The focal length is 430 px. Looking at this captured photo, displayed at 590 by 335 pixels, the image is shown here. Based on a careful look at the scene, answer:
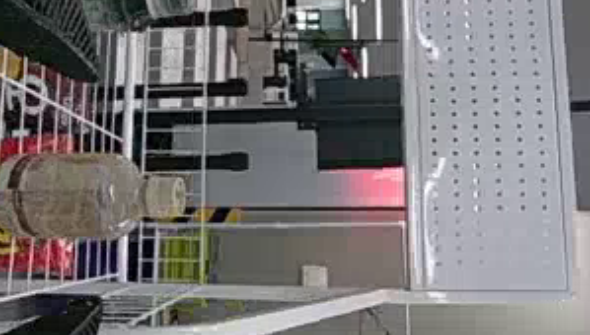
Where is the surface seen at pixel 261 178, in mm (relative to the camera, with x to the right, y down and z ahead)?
(-176, 58, 2213)

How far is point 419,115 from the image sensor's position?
1.704 feet

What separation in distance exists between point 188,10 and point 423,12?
12.66 inches

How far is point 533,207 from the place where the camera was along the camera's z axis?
1.644ft

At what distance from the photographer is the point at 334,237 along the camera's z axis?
213.9cm

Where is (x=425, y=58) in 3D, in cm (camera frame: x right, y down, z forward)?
(15.6, -13.2, 53.2)

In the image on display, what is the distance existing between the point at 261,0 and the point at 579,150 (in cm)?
635.6

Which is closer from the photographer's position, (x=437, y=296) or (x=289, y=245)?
(x=437, y=296)

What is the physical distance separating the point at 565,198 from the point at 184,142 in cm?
203.4

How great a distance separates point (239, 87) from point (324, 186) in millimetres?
704

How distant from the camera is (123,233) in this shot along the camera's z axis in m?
0.306

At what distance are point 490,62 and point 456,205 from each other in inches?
7.09

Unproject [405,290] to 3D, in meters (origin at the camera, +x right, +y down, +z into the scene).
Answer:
(0.125, 0.141, 0.489)

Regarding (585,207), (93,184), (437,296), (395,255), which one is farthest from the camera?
(585,207)

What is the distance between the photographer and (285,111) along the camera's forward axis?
1473 millimetres

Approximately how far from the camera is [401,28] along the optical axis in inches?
21.25

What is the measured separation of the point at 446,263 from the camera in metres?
0.493

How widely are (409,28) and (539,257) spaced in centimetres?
30.7

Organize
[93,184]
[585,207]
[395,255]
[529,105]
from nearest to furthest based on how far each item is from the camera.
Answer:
[93,184]
[529,105]
[395,255]
[585,207]

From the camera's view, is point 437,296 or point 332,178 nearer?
point 437,296

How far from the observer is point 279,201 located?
86.45 inches

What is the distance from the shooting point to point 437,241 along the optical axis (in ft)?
1.627
